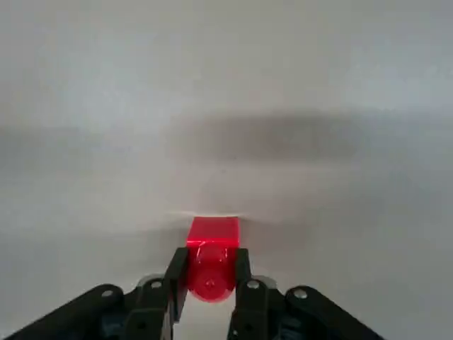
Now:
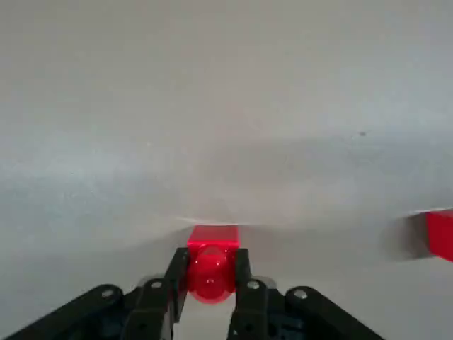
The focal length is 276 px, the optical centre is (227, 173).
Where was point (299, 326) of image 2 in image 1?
on the gripper
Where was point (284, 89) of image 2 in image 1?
out of view
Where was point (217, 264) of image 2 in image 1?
moved
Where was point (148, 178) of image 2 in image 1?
out of view
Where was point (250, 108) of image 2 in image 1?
out of view
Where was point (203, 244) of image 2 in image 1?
moved
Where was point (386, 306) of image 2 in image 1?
out of view
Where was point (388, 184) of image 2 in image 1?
out of view
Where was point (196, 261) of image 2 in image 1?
moved
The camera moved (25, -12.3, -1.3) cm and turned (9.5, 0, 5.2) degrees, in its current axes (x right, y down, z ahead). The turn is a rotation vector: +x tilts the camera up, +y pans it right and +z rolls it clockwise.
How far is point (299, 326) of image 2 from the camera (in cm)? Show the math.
Match in image 1: it moves with the camera, so can't triangulate
Estimated depth ≈ 9.6 cm
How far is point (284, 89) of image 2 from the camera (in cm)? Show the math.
Match in image 1: out of view, so can't triangulate
Estimated depth ≈ 19.3 cm
